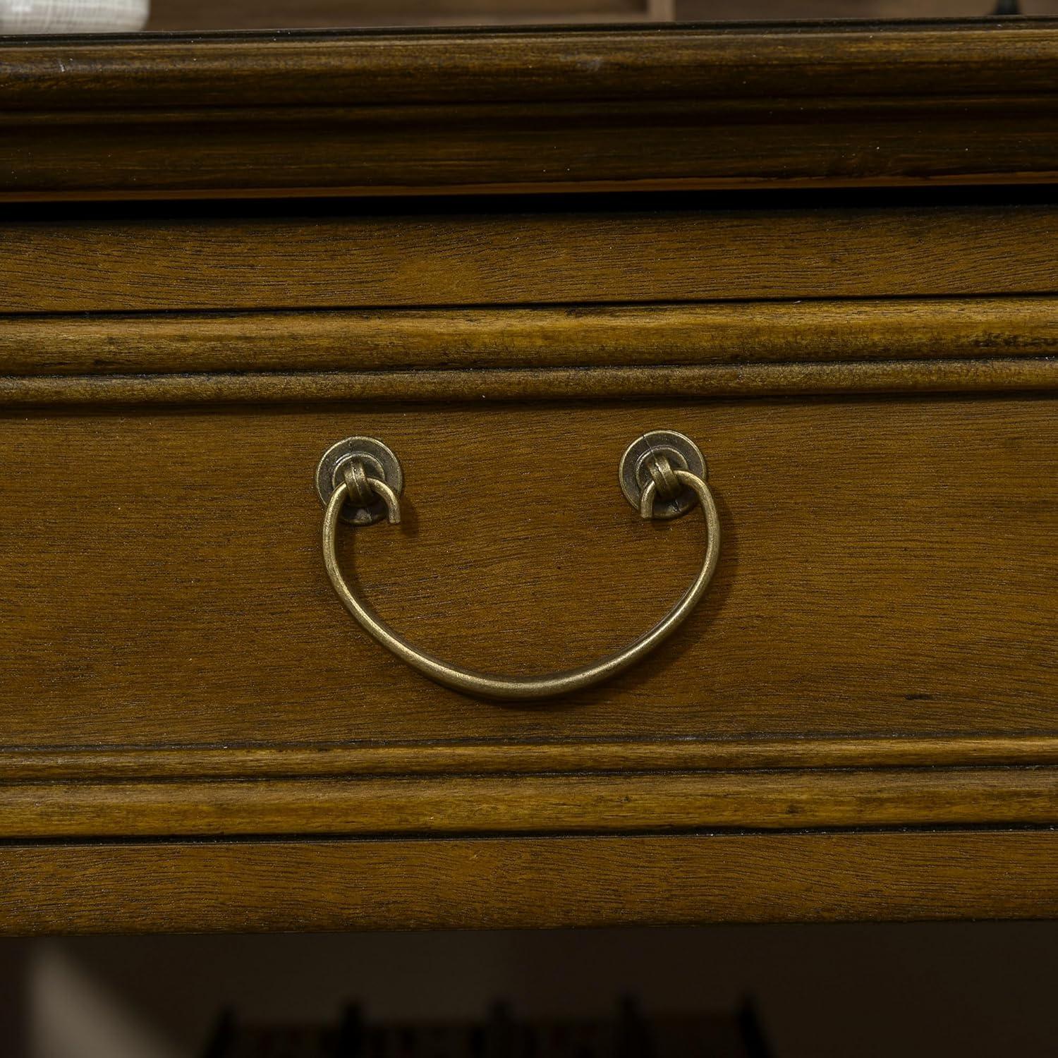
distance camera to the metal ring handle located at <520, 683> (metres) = 0.358
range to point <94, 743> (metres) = 0.366
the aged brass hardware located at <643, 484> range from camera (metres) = 0.360
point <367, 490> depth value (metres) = 0.355
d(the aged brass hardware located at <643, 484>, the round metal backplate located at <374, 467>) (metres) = 0.062
